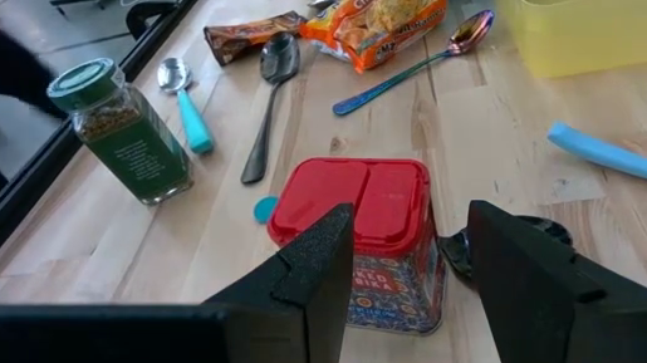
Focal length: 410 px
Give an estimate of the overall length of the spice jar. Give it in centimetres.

My estimate is 11.1 centimeters.

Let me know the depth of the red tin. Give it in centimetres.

Looks like 15.7 centimeters.

